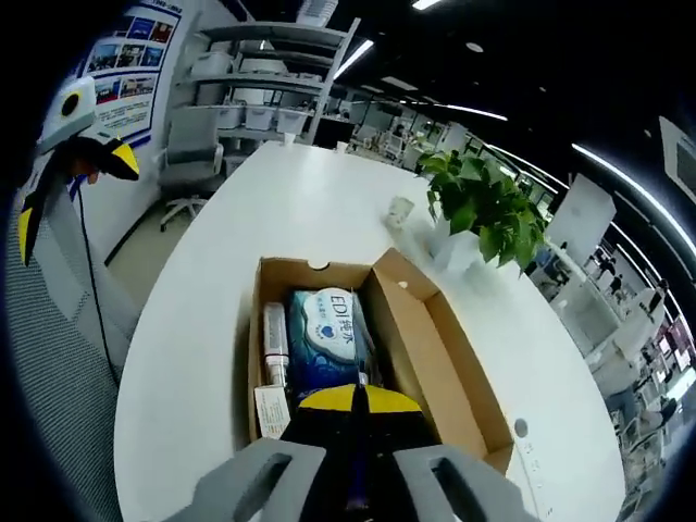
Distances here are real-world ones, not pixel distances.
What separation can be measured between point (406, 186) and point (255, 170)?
780 millimetres

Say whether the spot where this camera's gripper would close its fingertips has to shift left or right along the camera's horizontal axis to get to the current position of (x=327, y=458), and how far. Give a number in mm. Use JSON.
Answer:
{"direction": "left", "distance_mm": 20}

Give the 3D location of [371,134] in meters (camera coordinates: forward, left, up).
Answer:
(4.997, -0.310, 3.678)

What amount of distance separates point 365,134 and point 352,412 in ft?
20.19

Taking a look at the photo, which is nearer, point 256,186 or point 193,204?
point 256,186

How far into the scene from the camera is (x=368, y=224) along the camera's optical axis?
620mm

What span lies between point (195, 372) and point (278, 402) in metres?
0.13

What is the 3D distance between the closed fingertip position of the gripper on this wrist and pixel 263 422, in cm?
11.3

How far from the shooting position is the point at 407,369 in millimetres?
220

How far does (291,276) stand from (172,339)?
190 millimetres

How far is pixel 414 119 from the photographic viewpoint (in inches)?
207.82

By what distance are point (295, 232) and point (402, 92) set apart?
698.7cm

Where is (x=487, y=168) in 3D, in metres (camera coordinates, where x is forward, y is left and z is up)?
(0.377, -0.263, 0.228)

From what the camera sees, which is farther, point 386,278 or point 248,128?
point 248,128

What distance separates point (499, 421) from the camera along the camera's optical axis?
0.23m

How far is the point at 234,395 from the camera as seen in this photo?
0.682 feet

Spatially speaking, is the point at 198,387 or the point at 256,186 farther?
the point at 256,186

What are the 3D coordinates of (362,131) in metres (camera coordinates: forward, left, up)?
(4.952, -0.089, 3.753)

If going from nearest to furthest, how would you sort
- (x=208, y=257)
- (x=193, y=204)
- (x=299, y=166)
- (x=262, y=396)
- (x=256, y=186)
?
1. (x=262, y=396)
2. (x=208, y=257)
3. (x=256, y=186)
4. (x=299, y=166)
5. (x=193, y=204)

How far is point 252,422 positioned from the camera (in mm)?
140

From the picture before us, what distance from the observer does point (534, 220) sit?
16.03 inches

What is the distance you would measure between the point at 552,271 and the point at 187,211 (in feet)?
17.48

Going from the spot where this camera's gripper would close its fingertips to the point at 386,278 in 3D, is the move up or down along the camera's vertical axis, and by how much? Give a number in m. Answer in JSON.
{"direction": "up", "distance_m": 0.056}

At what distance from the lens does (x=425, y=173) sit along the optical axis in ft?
1.69

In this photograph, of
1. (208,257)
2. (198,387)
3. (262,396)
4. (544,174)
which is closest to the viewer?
(262,396)

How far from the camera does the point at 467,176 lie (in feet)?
1.22

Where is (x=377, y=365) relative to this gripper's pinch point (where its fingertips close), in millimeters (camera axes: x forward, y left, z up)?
(126, -11, -46)
